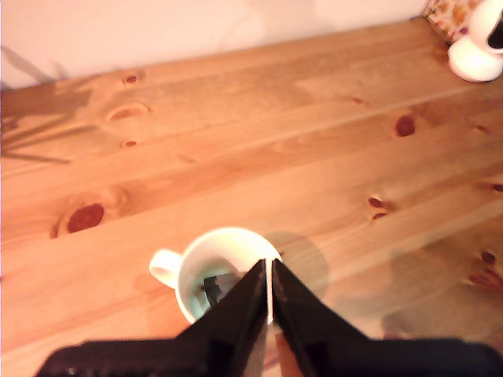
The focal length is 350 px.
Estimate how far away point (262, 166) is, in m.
0.42
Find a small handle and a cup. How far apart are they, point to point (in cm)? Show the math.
Small handle: pixel (165, 265), depth ≈ 27.6 cm
Cup: pixel (224, 250), depth ≈ 30.1 cm
Difference across the image ≈ 4.4 cm
Depth difference = 30.1 - 27.6 = 2.5 cm
Total distance = sqrt(difference across the image^2 + depth difference^2) = sqrt(4.4^2 + 2.5^2) = 5.1 cm
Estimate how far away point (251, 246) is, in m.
0.29
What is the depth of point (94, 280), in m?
0.33
